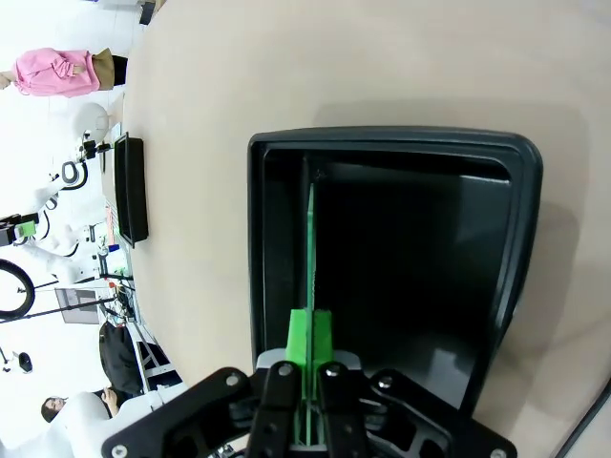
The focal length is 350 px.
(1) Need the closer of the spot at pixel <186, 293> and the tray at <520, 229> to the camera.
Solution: The tray at <520, 229> is in front.
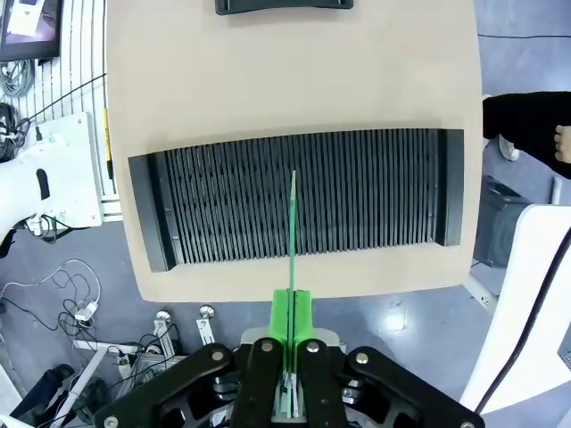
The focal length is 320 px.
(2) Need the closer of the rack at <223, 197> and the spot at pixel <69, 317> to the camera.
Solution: The rack at <223, 197> is in front.
